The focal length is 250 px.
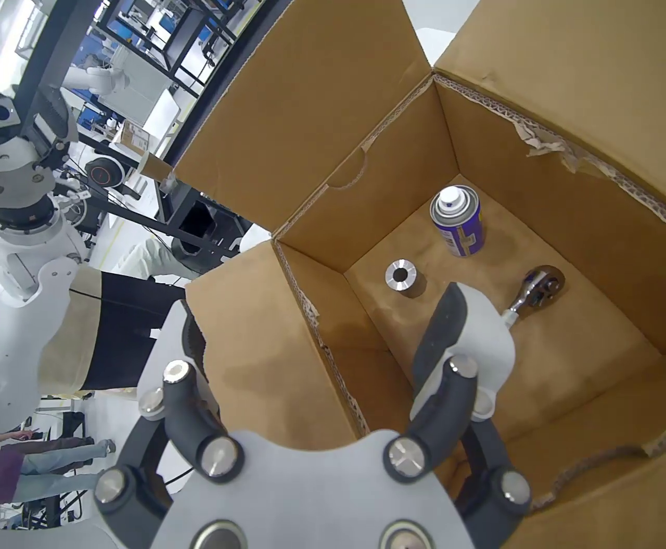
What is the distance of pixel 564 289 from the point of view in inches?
9.70

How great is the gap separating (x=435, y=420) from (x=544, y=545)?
152 millimetres

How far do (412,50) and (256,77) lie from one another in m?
0.135

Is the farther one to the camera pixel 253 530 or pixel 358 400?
pixel 358 400

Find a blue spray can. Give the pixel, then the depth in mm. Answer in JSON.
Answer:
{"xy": [460, 224], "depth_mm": 232}

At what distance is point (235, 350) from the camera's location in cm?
24.2

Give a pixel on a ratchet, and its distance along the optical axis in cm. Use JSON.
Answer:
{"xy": [539, 288], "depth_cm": 24.0}

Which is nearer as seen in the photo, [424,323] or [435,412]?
[435,412]

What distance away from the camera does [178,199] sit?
638mm

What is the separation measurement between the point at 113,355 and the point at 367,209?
84.8 cm

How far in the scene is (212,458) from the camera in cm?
6.1

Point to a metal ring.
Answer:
(404, 276)

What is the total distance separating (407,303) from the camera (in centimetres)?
33.9

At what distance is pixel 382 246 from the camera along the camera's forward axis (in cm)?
38.0

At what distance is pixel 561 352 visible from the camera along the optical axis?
23.7 centimetres

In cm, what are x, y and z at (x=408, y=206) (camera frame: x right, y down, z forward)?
(11.6, -10.2, 34.8)

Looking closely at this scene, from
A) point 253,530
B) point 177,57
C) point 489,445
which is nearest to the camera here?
point 253,530

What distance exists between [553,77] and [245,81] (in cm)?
21.5

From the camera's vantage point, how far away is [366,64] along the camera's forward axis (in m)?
0.197

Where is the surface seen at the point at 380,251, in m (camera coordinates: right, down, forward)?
(0.081, -0.040, 0.380)
